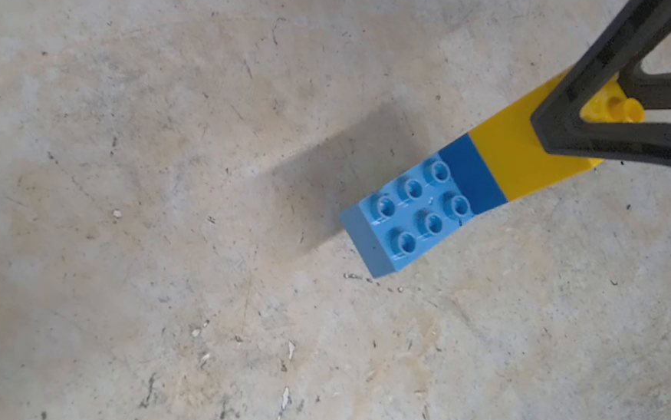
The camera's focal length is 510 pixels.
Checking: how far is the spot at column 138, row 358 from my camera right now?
~21.2 cm

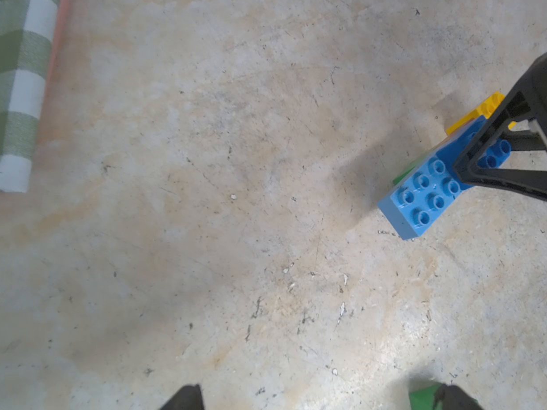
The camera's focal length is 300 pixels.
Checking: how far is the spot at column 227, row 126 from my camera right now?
~23.1 cm

